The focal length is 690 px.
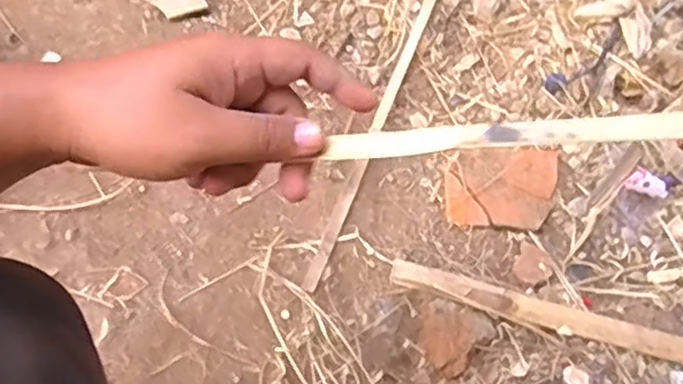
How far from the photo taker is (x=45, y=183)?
89.8cm

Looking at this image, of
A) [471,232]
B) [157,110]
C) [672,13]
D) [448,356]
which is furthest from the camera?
[672,13]

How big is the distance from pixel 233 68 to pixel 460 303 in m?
0.569

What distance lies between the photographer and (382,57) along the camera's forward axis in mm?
1020

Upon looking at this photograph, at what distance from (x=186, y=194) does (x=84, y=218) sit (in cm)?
12.5

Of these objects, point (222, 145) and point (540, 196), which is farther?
point (540, 196)

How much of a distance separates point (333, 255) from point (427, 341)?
154mm

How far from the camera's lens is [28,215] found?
0.856 metres

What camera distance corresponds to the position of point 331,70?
1.145 feet

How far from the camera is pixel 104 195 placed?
87.5cm

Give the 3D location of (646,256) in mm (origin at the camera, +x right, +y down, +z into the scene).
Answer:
(395, 84, 879)

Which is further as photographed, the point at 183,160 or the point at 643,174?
the point at 643,174

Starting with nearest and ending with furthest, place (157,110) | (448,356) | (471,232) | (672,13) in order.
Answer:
(157,110) → (448,356) → (471,232) → (672,13)

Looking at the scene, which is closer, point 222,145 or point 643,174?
point 222,145

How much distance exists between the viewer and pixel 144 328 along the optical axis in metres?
0.803

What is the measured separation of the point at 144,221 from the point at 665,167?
0.689 meters

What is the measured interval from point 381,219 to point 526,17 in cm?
40.4

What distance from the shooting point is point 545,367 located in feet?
2.630

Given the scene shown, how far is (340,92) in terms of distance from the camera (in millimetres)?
359

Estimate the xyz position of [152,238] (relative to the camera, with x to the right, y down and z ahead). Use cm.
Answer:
(-23.1, 5.6, 85.6)

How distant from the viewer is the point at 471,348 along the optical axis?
2.663ft

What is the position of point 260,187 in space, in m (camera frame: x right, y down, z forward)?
(-0.105, -0.006, 0.904)

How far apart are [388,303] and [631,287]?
0.311 metres
